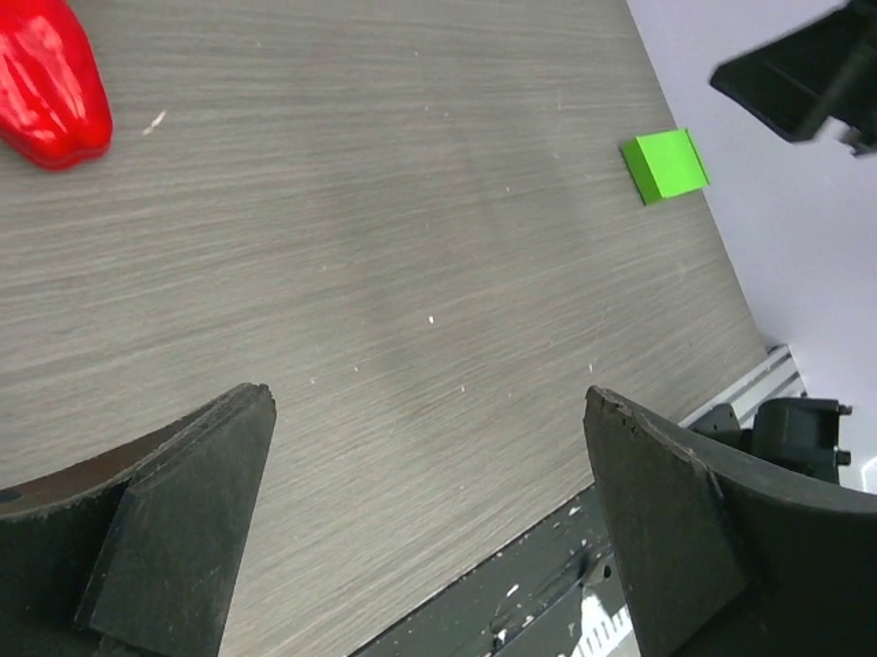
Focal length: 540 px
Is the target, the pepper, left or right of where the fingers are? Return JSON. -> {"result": "left"}
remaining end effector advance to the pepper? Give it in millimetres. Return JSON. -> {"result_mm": 184}
